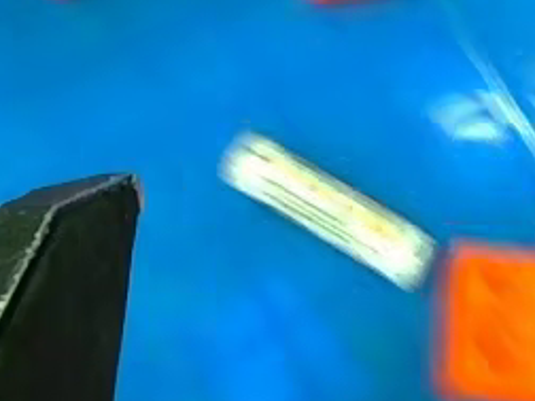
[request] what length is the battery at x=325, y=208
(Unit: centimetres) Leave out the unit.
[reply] 5.4
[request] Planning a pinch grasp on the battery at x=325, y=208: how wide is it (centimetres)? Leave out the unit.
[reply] 1.4
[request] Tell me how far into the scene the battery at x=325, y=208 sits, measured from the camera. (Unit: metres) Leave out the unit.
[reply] 0.187
